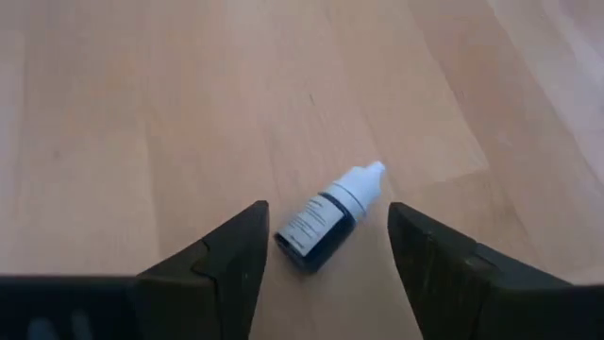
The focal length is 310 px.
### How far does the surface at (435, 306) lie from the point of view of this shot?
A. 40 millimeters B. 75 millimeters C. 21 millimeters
B

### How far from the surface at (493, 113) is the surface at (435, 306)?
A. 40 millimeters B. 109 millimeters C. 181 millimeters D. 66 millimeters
B

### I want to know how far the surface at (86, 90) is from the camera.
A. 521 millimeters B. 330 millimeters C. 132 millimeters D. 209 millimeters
C

